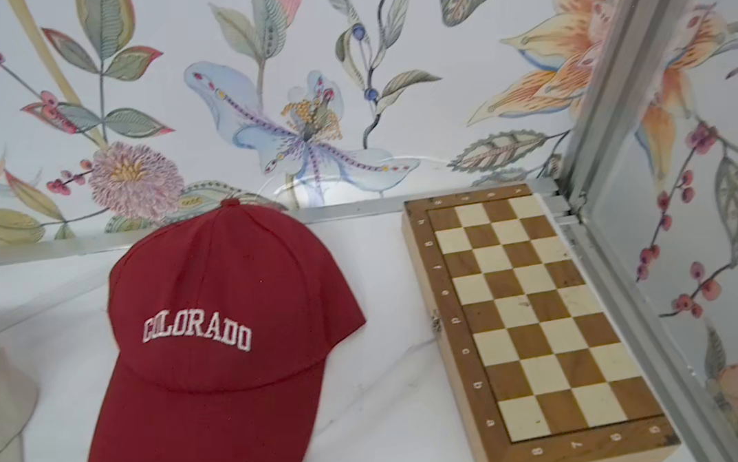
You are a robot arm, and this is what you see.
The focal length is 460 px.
* **lens-to-maroon cap at (217, 372) distance:** 11.8 inches
* **lens-to-wooden chessboard at (532, 337) distance:** 13.2 inches
* **range delta the spot at pixel (263, 177) minus the spot at pixel (386, 15):** 3.1 inches
